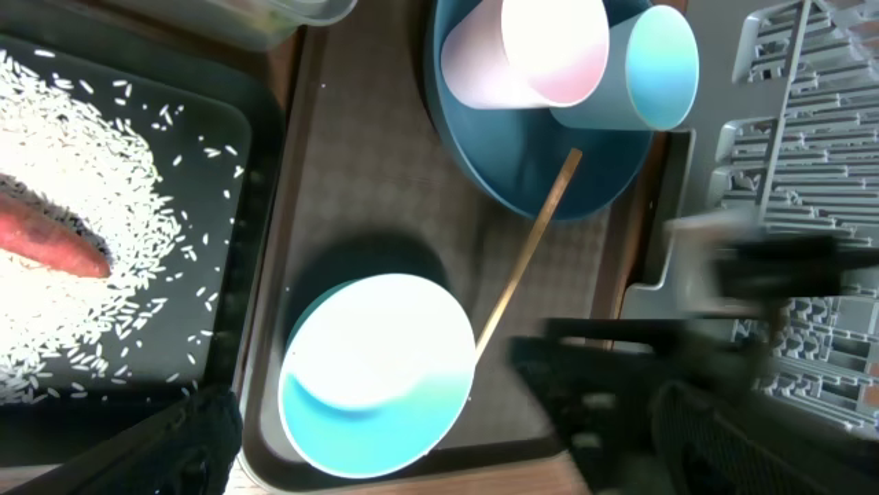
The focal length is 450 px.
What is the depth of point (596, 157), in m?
0.35
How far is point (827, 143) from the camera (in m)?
0.48
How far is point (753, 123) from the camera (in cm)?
36.4
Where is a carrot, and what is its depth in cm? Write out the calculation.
Position in the image: (41, 239)
Edges: (43, 263), (59, 223)
Size in pixels = √((59 - 43)² + (263 - 223)²) = 43 px
Real size ≈ 1.8 cm
Depth = focal length · real size / size in pixels = 450 · 1.8 / 43 = 18.8 cm
